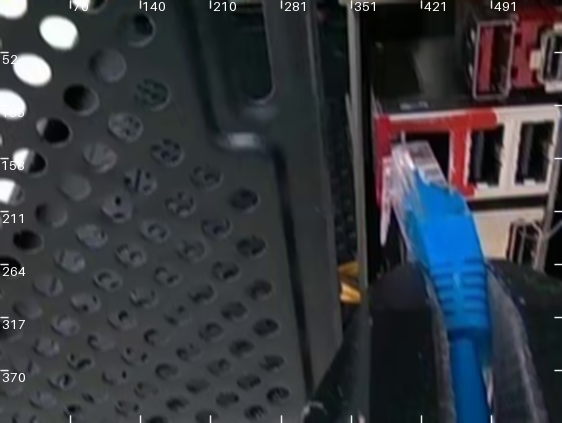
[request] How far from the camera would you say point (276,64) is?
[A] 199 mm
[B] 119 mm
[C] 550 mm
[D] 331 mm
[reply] B
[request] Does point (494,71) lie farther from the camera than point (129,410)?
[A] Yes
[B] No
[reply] B
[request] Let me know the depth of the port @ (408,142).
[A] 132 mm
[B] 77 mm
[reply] A
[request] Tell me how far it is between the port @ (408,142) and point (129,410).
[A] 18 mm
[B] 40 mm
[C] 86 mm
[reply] C
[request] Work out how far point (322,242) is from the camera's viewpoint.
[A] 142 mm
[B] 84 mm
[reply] A
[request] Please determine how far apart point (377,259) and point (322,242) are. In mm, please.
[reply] 14 mm.
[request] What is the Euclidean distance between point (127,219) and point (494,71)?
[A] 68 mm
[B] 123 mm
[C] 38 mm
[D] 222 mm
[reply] A
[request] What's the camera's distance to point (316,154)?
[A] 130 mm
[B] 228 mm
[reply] A
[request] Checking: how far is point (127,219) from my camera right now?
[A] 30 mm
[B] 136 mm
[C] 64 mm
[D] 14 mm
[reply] B
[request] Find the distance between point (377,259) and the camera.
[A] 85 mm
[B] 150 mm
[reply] B
